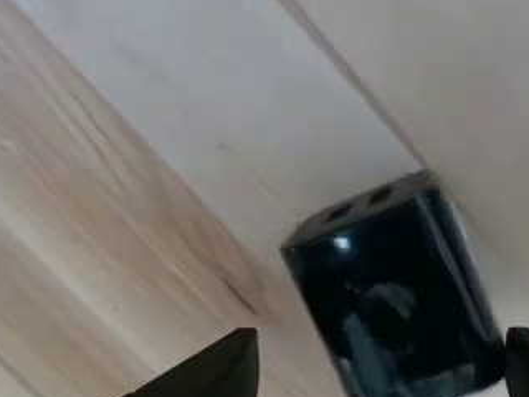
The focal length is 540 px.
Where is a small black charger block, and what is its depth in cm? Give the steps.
Position in the image: (376, 255)
Opposite edges: (321, 333), (474, 269)
Size in pixels = √((474 - 321)² + (333 - 269)²) = 166 px
Actual size ≈ 3.0 cm
Depth = focal length × actual size / size in pixels = 540 × 3.0 / 166 = 9.8 cm
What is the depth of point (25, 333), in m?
0.14
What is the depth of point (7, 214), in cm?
13.4
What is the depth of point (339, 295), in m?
0.10
